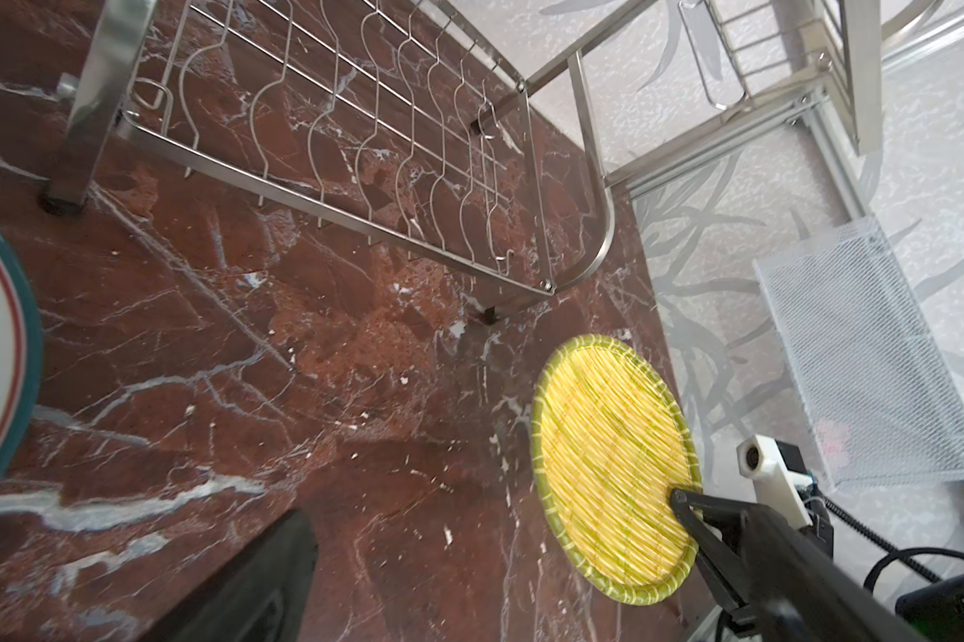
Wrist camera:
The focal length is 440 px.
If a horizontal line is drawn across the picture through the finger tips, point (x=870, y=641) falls below it.
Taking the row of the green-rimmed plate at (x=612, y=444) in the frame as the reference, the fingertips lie below it.
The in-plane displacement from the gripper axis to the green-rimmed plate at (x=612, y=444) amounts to 7 cm right and 17 cm down.
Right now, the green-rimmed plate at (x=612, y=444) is 27 cm from the gripper tips.
